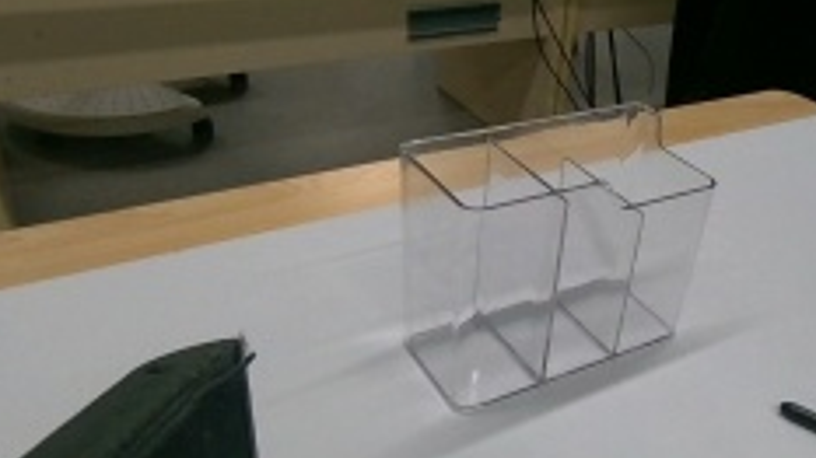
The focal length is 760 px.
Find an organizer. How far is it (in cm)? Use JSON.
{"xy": [555, 246], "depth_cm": 29.8}
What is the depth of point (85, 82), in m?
1.287
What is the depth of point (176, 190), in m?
1.689
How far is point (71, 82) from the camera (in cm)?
127.4
